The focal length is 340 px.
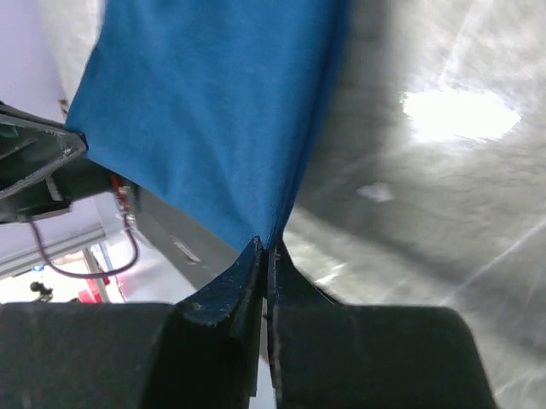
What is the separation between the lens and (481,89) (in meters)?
0.100

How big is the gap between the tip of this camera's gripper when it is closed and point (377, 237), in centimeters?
5.0

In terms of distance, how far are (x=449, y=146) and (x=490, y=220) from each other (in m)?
0.028

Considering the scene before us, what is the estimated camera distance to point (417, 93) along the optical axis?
115 mm

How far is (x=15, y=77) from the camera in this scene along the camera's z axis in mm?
608

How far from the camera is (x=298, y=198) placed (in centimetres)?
18.6

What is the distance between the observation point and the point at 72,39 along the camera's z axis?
0.438m

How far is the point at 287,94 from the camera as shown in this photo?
0.477ft

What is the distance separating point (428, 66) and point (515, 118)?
0.103ft

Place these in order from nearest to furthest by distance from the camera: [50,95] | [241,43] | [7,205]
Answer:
[241,43]
[7,205]
[50,95]

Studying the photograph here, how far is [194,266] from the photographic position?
13.94 inches

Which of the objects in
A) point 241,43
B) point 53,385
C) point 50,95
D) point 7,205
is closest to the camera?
point 53,385

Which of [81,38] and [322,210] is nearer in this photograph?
[322,210]

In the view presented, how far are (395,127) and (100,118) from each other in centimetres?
22.2

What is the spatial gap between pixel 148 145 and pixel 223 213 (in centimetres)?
8.3

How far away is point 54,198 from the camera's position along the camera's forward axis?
1.356 ft

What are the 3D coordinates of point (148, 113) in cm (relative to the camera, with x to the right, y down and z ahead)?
(-9.2, -6.2, 23.3)

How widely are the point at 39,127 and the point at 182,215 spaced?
0.136 metres

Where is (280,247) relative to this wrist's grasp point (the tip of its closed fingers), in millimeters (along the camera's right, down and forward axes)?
(6, -1, -21)

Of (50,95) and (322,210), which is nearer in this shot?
(322,210)

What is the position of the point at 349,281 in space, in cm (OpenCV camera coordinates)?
(3.7, 4.2, 17.7)

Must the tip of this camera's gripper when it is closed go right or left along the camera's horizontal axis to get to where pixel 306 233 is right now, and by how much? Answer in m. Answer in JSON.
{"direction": "right", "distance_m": 0.021}

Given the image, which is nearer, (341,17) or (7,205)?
(341,17)

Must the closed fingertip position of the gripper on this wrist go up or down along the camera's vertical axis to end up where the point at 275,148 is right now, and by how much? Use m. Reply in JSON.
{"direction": "up", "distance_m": 0.044}

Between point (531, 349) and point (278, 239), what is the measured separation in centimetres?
9.8

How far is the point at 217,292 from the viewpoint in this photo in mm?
85

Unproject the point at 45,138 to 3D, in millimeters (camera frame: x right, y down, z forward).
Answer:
(-175, -48, 248)
